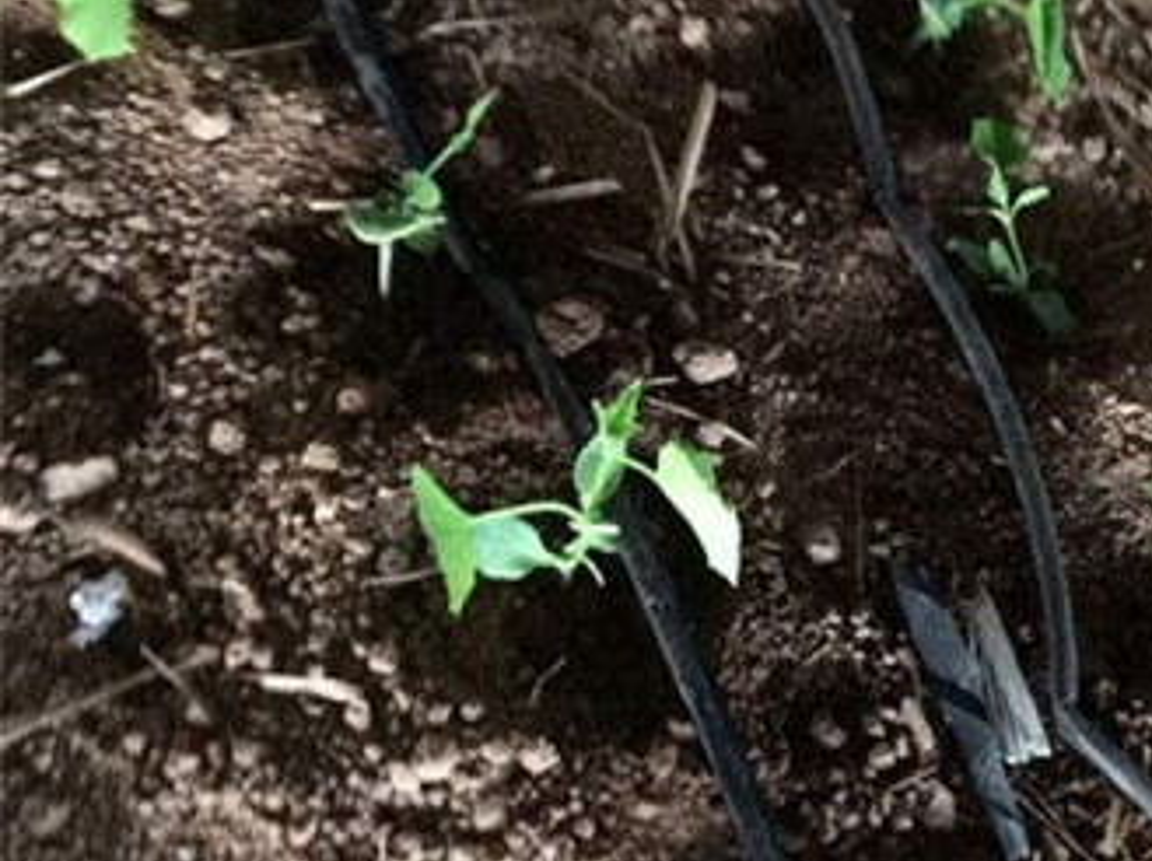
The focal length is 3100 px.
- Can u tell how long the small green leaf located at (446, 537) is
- Looks like 49 millimetres.
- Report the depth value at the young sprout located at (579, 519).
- Roughly 1124 millimetres from the viewpoint.
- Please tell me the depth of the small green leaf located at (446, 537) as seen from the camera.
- It's about 1088 millimetres away.
